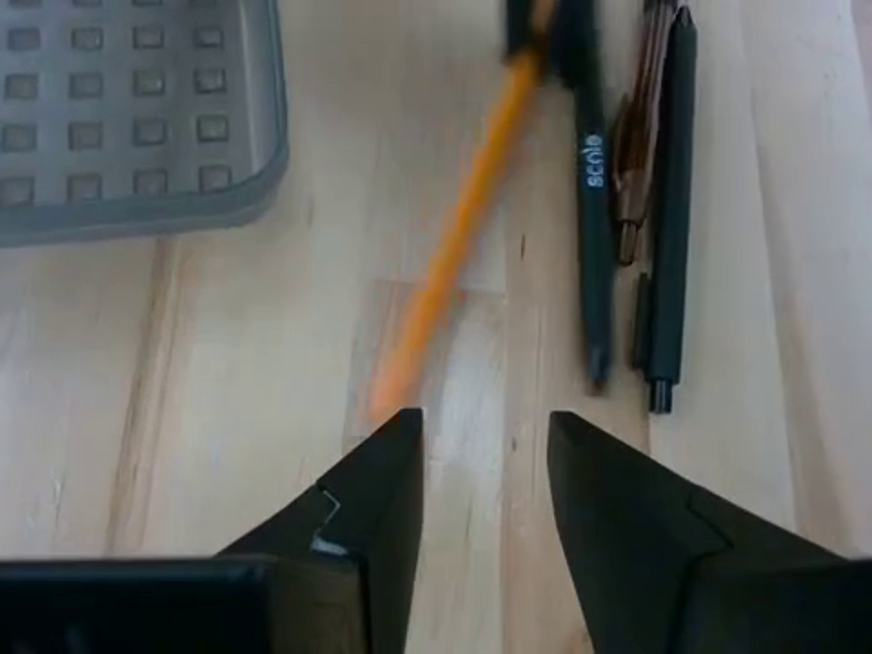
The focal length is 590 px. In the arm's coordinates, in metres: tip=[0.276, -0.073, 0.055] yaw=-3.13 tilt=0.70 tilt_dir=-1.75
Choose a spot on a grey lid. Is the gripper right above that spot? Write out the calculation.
Grey lid: at (48, 109)
Where the gripper would land: (443, 467)
Offset right in the image ≈ -0.115 m
Offset up in the image ≈ 0.097 m
Image right, in the arm's axes = (cos(yaw), sin(yaw)) = (cos(-3.13), sin(-3.13)) = (-1.000, -0.012)
Image up, in the arm's axes = (-sin(yaw), cos(yaw)) = (0.012, -1.000)
Move = offset right · image right + offset up · image up = -0.115 · (-1.000, -0.012) + 0.097 · (0.012, -1.000) = (0.116, -0.096) m
Goal = tip + move = (0.276, -0.073) + (0.116, -0.096) = (0.392, -0.169) m
Distance to move = √(0.116² + (-0.096)²) = 0.151 m
Lined up (within 0.02 m)? 0.151 ≥ 0.02, so no
